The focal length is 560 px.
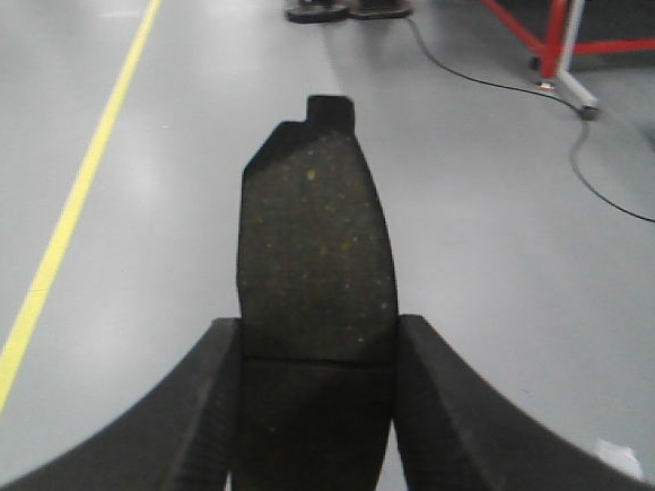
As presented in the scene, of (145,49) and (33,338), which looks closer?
(33,338)

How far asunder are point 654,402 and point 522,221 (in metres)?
0.639

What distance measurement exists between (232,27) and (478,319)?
7.662ft

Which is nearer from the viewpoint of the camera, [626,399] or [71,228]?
[626,399]

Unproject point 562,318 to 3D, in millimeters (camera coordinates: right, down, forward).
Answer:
(589, 183, 1429)

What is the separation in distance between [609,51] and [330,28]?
138.9cm

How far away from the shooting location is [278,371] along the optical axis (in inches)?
4.83

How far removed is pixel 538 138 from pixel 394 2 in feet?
4.938

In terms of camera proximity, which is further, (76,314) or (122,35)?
(122,35)

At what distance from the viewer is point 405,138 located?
2.117 m

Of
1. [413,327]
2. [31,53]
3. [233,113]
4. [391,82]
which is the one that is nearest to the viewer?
[413,327]

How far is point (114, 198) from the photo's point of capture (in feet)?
6.075

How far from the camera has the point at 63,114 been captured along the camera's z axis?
90.68 inches

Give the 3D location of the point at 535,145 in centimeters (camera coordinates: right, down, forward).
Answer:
(76.1, -36.8, 205.1)

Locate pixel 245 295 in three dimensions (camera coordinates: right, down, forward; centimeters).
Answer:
(-1.8, 1.1, 12.3)

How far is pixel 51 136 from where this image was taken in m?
2.175

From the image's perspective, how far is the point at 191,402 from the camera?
8.9 cm

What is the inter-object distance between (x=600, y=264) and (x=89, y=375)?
1.358 metres

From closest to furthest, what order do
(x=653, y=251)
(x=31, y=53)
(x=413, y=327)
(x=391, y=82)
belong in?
(x=413, y=327) → (x=653, y=251) → (x=391, y=82) → (x=31, y=53)

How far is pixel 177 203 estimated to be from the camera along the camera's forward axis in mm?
1820

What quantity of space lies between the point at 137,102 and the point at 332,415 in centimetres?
249.0

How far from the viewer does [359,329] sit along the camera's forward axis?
12.1 centimetres

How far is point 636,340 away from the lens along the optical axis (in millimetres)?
1375
